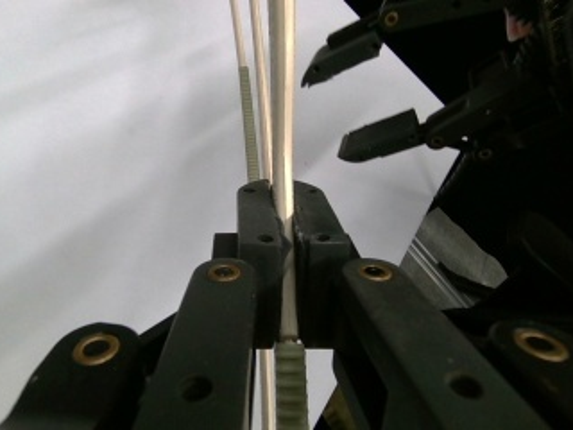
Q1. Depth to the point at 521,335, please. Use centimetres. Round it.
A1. 6 centimetres

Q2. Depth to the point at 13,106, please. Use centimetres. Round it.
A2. 22 centimetres

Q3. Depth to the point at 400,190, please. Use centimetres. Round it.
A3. 41 centimetres

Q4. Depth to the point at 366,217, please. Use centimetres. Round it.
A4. 36 centimetres

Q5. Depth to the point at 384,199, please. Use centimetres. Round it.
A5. 39 centimetres

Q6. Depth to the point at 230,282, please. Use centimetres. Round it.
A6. 7 centimetres

